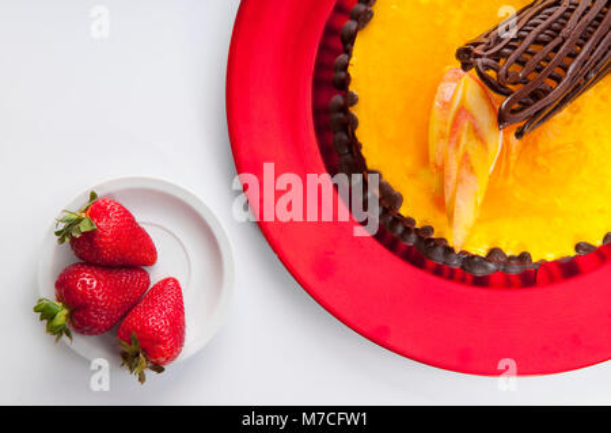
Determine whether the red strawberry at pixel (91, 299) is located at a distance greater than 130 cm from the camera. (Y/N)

N.

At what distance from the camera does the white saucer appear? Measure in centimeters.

Somewhere near 60.8 cm.

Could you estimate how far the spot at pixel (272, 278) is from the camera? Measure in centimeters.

Close to 62.1 cm.

